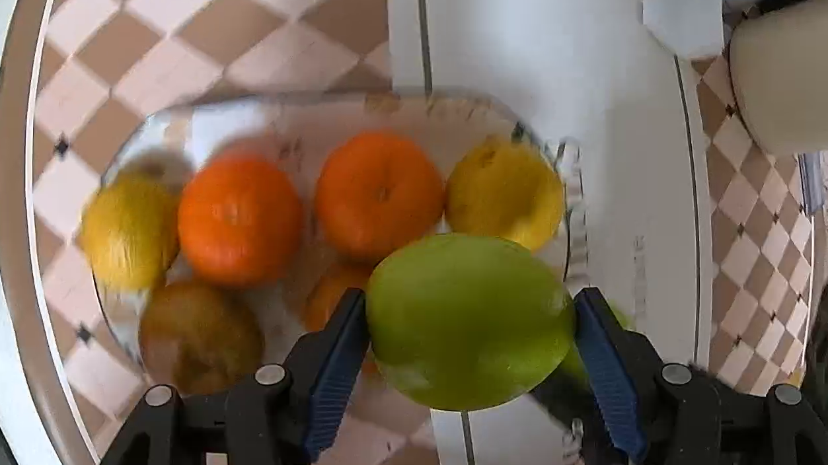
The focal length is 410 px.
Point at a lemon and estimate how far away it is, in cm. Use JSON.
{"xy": [501, 190], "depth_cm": 18.3}
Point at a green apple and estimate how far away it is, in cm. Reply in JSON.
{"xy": [468, 318], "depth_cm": 9.3}
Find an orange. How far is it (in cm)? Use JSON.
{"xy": [241, 211], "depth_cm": 15.1}
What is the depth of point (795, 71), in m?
0.27
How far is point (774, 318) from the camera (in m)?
0.37
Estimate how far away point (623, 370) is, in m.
0.07
